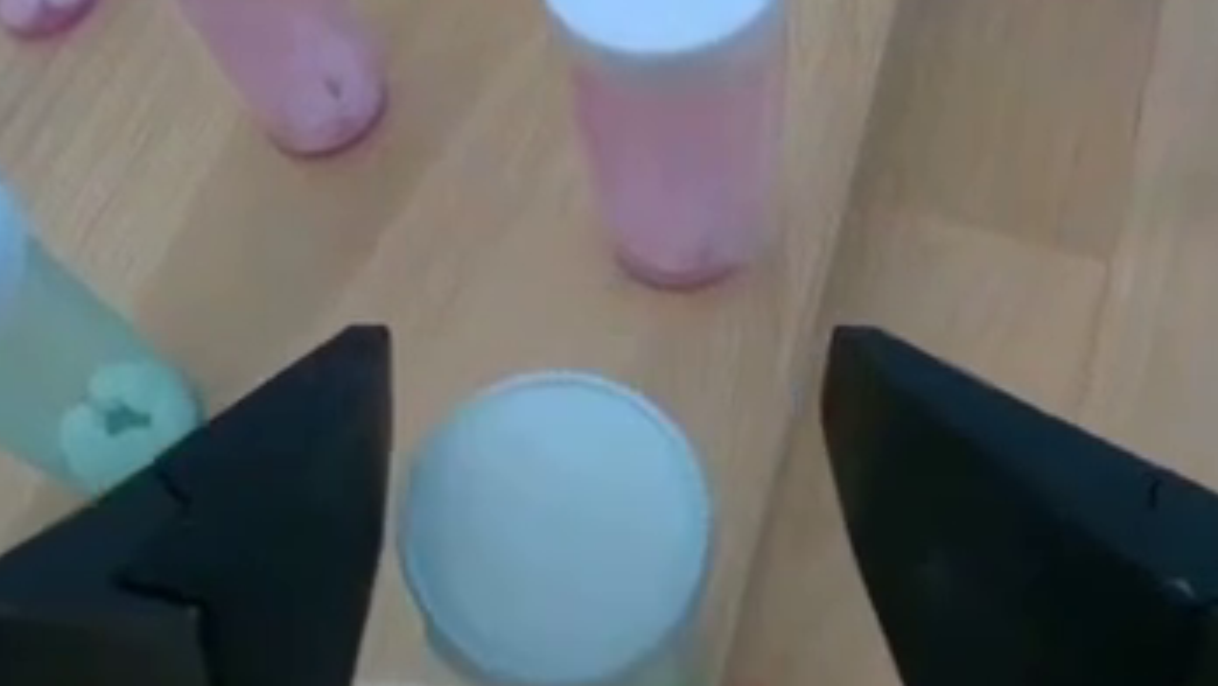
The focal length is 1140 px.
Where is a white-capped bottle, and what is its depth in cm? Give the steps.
Position in the image: (561, 530)
Endpoints: (395, 526), (708, 567)
Apparent size = √((708 - 395)² + (567 - 526)²) = 316 px
True size ≈ 2.6 cm
Depth = focal length · true size / apparent size = 1140 · 2.6 / 316 = 9.4 cm
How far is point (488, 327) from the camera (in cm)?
17.2
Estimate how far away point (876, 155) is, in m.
0.227
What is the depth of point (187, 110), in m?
0.204
